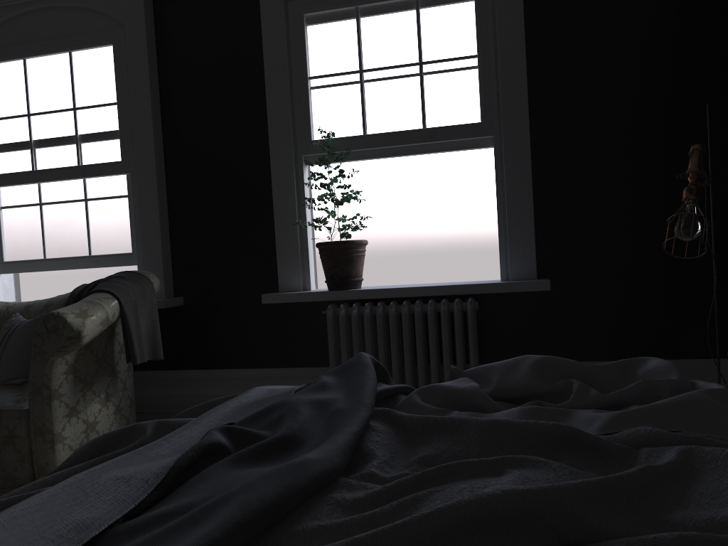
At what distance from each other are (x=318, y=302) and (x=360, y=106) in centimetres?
145

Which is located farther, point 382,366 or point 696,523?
point 382,366

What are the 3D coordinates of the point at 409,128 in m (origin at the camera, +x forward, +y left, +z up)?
(4.43, -0.32, 1.10)

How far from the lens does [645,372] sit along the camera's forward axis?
5.43 feet

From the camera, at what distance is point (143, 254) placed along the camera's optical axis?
16.0 feet

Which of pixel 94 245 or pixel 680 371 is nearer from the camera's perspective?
pixel 680 371

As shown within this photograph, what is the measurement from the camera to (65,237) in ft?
16.9

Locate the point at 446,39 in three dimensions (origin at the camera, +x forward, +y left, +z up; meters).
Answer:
(4.34, -0.57, 1.69)

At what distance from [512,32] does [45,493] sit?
4009 millimetres

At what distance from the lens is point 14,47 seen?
509 centimetres

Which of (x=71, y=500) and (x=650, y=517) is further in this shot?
(x=71, y=500)

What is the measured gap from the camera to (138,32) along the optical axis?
4798 millimetres

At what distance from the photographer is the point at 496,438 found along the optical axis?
1.33m

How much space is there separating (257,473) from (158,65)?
4494 mm

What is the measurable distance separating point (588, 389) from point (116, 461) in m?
1.11

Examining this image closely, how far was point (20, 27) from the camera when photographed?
16.7ft

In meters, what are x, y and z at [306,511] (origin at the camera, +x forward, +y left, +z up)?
(1.06, 0.10, -0.38)

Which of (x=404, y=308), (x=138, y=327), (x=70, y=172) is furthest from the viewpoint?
(x=70, y=172)

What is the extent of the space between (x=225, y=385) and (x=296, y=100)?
7.32ft

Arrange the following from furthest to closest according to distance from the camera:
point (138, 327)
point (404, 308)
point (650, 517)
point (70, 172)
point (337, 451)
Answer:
point (70, 172), point (404, 308), point (138, 327), point (337, 451), point (650, 517)

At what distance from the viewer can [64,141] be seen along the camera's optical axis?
506 cm

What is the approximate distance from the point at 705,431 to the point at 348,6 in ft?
13.0

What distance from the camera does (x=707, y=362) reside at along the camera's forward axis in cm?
414
